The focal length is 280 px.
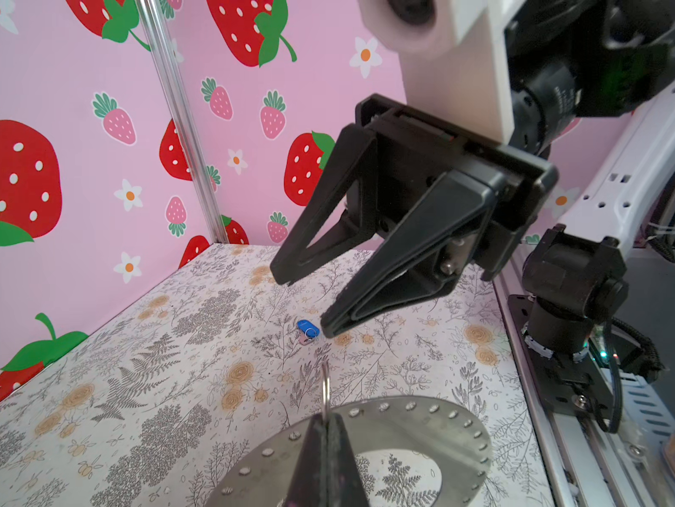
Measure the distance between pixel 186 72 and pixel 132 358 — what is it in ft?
2.02

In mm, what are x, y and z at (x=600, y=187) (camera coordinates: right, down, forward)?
(285, -66, 322)

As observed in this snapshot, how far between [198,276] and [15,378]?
1.076ft

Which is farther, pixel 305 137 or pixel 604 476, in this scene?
pixel 305 137

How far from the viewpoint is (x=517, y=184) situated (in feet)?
0.39

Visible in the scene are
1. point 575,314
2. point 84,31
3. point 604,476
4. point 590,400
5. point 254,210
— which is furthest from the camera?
point 254,210

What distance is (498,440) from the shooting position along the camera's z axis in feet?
0.98

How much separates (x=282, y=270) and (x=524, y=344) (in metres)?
0.40

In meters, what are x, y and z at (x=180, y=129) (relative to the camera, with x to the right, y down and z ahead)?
(-0.405, -0.296, 0.727)

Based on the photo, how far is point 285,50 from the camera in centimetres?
60.2

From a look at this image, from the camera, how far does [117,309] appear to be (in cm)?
58.9

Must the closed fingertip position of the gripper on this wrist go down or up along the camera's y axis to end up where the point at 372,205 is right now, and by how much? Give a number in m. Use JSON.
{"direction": "up", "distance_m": 0.080}

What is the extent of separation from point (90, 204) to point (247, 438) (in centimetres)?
52.8

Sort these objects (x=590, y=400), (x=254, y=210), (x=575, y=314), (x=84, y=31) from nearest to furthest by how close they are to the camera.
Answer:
1. (x=590, y=400)
2. (x=575, y=314)
3. (x=84, y=31)
4. (x=254, y=210)

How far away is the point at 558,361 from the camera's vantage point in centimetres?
35.7

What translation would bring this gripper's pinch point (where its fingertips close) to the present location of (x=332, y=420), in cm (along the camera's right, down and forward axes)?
(0.3, -0.7, -0.6)

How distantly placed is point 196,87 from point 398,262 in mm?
786

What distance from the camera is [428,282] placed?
14.8 cm

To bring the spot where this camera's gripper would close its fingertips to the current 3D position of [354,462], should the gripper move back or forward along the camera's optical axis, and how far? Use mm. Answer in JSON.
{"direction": "back", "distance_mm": 22}

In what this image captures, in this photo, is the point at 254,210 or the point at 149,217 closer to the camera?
the point at 149,217

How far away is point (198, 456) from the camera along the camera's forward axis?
30.6cm

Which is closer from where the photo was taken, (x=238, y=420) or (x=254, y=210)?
(x=238, y=420)

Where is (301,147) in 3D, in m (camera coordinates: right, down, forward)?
(-0.090, -0.233, 0.683)

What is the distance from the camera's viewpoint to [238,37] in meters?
0.62

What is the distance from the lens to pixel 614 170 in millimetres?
319

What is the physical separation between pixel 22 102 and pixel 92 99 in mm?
112

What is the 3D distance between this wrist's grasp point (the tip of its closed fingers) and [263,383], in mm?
329
